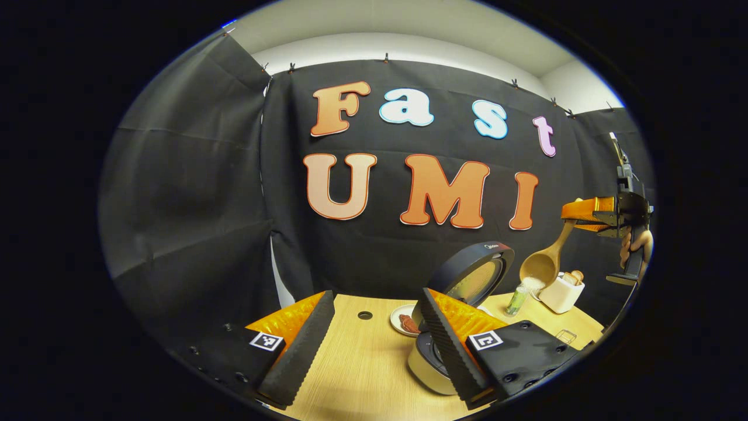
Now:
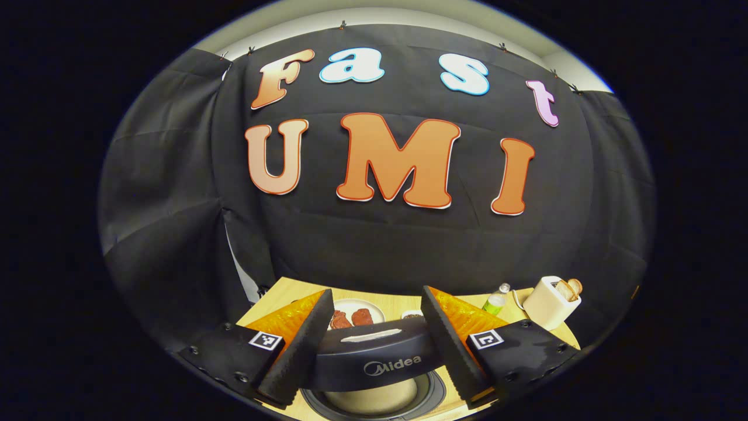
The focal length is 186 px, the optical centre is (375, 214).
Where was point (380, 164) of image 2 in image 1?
[435, 196]
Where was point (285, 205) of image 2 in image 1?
[345, 229]
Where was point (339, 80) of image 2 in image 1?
[398, 121]
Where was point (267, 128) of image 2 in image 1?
[332, 158]
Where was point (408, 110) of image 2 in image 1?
[453, 153]
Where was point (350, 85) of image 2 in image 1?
[408, 127]
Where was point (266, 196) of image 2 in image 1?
[325, 221]
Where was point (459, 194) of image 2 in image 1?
[487, 216]
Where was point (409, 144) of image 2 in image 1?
[455, 181]
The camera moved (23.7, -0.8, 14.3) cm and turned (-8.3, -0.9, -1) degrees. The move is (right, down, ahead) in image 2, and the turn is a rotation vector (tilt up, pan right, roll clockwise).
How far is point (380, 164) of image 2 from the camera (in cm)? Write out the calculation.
Match in image 1: (435, 196)
Lens distortion: too large to triangulate
Depth ≈ 54.4 cm
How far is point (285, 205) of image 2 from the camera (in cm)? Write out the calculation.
Match in image 1: (345, 229)
Lens distortion: too large to triangulate
Depth ≈ 66.1 cm
